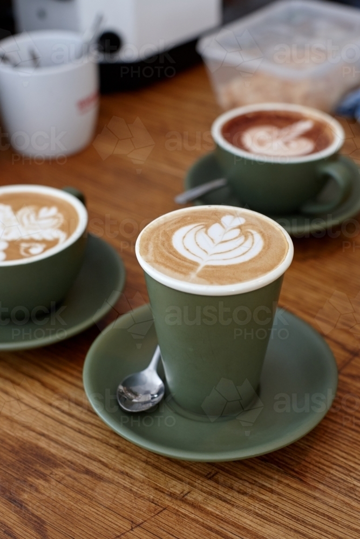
- d(the green saucer located at (221,436), the tall green cup located at (214,327)): 6.8 centimeters
- the green saucer located at (221,436) len: 14.4 centimeters
- the white rim of cup located at (219,287) length estimate: 7.9 centimeters
- the tall green cup located at (214,327) length estimate: 11.3 centimeters
